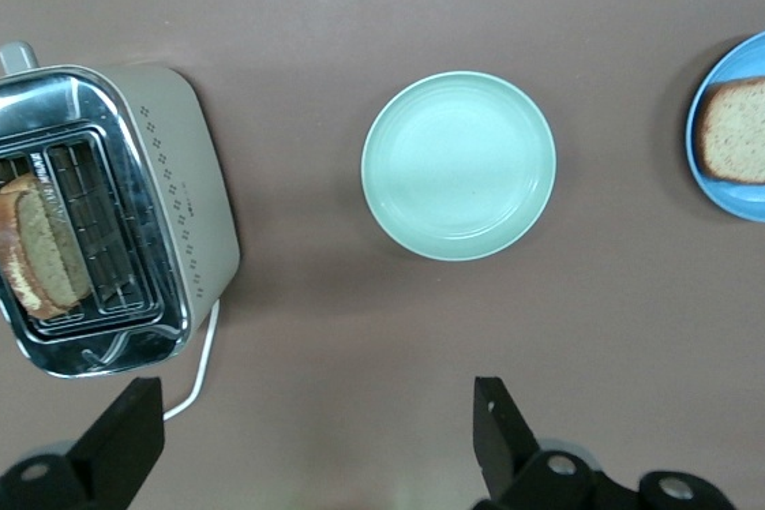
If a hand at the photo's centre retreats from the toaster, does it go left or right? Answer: right
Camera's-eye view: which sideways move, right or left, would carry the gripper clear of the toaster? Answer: right
